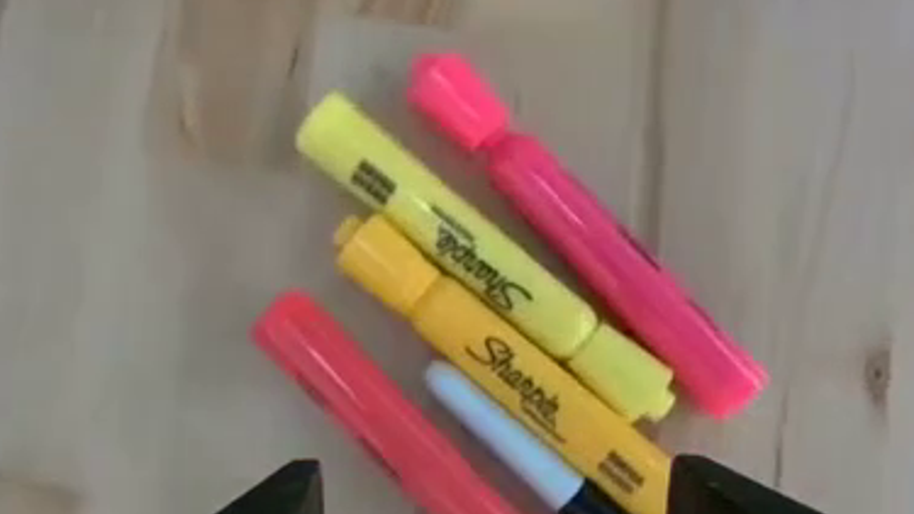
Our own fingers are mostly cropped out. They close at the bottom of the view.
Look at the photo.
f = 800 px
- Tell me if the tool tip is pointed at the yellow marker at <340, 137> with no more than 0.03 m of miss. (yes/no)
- no
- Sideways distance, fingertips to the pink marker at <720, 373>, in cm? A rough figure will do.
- 6 cm right
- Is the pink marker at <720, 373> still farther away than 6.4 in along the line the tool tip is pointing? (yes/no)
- no
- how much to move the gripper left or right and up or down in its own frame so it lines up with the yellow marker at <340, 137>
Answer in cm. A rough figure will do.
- 4 cm left, 4 cm up
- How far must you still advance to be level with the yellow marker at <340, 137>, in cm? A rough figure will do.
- approx. 12 cm
